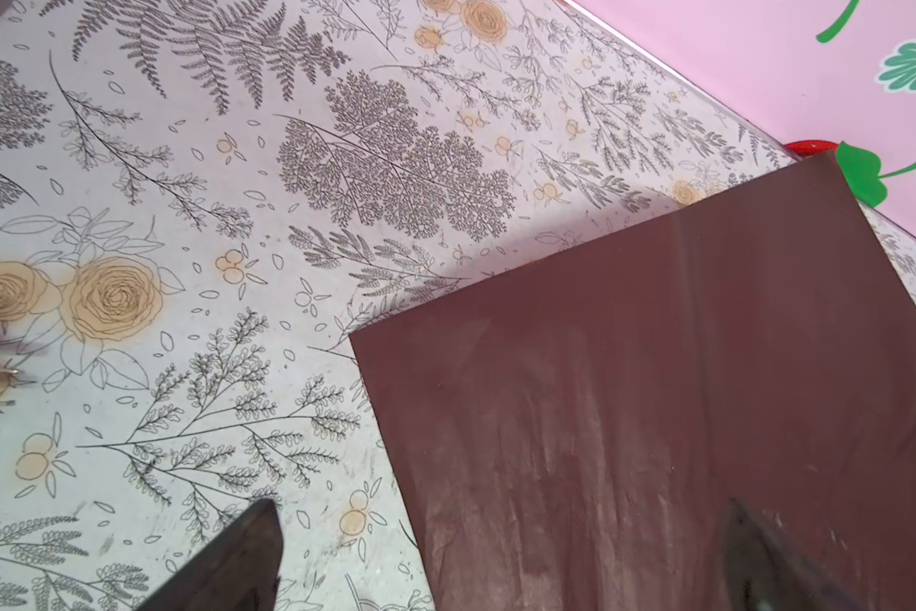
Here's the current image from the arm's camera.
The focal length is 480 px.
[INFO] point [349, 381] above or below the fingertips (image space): above
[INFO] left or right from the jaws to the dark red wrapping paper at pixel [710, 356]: right
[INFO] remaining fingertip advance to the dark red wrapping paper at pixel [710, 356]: 23.6 cm
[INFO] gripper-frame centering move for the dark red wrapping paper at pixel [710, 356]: right: 16.6 cm, down: 15.0 cm
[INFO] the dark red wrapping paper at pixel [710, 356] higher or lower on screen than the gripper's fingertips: higher
